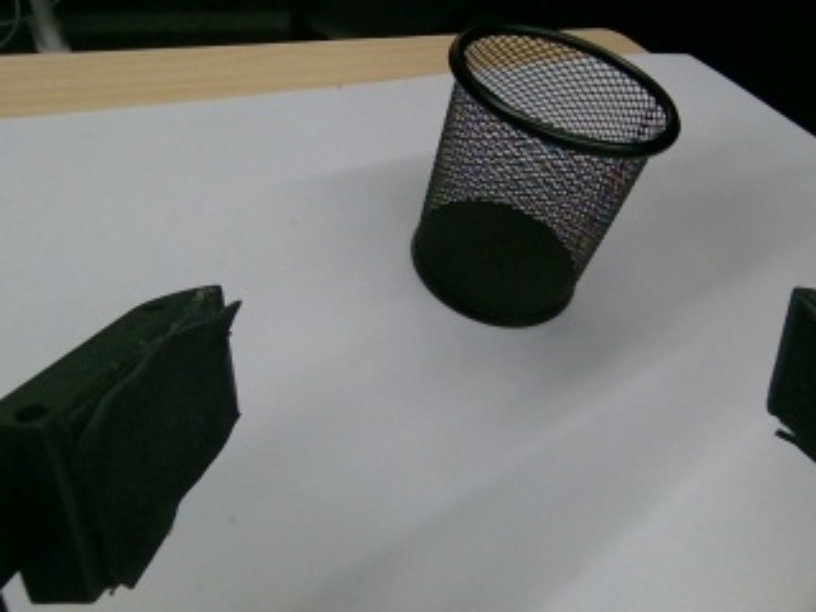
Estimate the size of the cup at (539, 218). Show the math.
True size ≈ 12.5 cm
Edges: (519, 324), (574, 39)
Size in pixels = sqrt((574 - 519)^2 + (324 - 39)^2) = 290 px
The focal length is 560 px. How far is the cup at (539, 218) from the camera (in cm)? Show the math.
Depth = focal length * true size / size in pixels = 560 * 12.5 / 290 = 24.1 cm
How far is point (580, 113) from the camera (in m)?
0.243
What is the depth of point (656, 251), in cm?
32.0
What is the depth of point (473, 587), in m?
0.174
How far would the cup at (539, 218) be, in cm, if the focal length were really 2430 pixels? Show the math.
Depth = focal length * true size / size in pixels = 2430 * 12.5 / 290 = 104.7 cm
